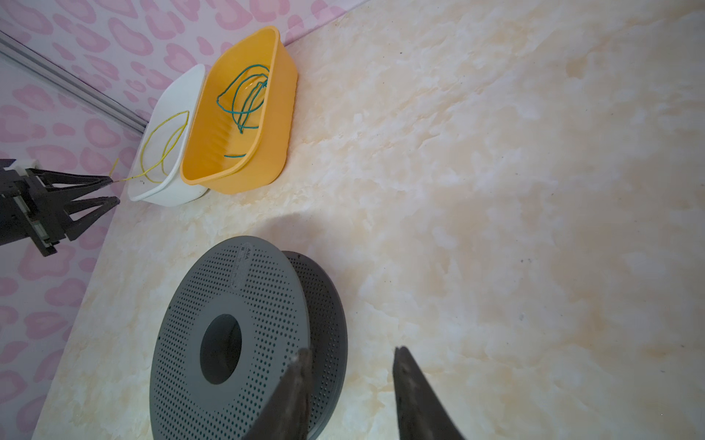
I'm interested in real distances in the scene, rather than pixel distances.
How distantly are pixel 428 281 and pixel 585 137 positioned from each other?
0.565ft

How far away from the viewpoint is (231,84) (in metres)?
0.443

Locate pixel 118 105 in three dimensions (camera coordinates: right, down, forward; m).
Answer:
(-0.626, -0.293, 0.665)

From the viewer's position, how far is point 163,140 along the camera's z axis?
499 millimetres

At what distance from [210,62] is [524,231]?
26.04 inches

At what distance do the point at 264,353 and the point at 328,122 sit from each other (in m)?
0.279

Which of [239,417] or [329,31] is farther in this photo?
[329,31]

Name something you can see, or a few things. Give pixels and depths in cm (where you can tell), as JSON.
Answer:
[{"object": "dark green cable", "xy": [242, 118]}, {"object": "grey perforated spool", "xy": [229, 343], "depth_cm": 26.6}]

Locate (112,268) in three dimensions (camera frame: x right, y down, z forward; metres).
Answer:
(-0.490, 0.091, 0.507)

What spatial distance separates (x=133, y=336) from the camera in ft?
1.323

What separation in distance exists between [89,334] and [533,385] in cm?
69.6

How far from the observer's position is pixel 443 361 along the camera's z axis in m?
0.202

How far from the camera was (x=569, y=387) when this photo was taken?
6.51 inches

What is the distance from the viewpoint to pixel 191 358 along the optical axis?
23.7 centimetres

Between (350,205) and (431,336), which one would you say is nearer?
(431,336)

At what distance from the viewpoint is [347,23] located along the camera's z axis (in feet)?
1.317

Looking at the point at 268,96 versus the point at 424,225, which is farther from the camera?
the point at 268,96

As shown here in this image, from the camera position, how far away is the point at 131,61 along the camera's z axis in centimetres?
55.2
